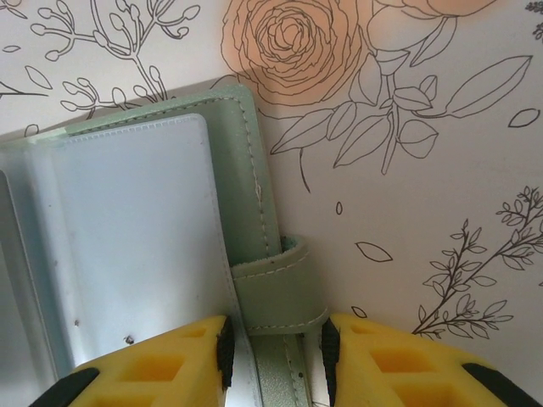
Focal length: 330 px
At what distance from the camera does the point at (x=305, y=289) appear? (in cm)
8.6 centimetres

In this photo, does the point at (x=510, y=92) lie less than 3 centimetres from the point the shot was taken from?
No

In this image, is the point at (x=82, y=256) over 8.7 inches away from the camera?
No

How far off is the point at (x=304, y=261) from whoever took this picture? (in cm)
8.6 centimetres

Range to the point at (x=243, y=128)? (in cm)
8.6 centimetres

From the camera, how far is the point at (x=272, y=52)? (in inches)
3.4 inches

